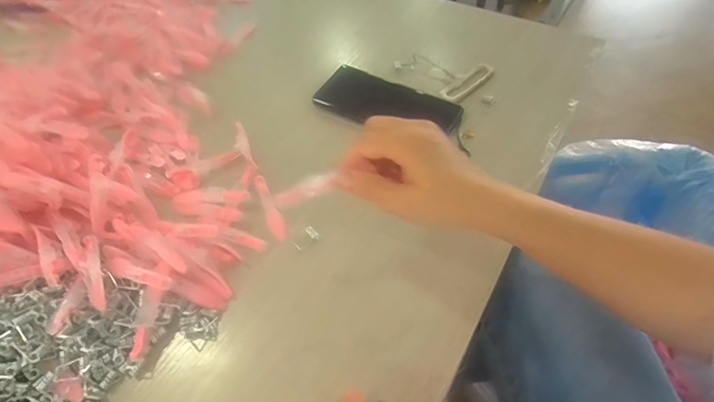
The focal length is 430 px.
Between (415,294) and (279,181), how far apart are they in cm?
18.0

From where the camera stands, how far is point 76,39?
1.935 feet

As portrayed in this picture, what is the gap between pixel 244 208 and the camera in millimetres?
416

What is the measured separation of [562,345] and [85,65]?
0.625 meters

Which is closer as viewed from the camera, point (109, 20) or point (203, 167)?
point (203, 167)

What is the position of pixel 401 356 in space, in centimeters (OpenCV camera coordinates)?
(3.5, 12.0, 33.5)

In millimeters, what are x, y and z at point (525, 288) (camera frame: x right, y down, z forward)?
(149, 78, 383)

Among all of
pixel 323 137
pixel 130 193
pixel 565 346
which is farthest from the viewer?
pixel 323 137

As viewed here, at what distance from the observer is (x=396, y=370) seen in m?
0.329

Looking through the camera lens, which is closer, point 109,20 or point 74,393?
point 74,393

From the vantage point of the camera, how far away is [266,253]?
0.390 metres

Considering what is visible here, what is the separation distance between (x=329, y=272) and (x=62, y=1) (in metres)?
0.629

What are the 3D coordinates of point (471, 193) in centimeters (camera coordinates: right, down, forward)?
(7.6, -0.5, 28.5)

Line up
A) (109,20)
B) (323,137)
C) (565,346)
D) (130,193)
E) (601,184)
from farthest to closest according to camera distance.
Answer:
(601,184), (109,20), (323,137), (130,193), (565,346)

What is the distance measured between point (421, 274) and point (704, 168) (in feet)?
2.925

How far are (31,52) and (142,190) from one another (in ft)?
1.100

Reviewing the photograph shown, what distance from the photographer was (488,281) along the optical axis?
0.359 m

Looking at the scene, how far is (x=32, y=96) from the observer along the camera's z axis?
0.474 metres

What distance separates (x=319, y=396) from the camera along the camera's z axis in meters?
0.322

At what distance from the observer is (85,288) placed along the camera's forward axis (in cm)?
35.1

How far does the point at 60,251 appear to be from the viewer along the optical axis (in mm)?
364

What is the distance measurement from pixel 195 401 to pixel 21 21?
643mm

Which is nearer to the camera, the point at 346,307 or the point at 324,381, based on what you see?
the point at 324,381
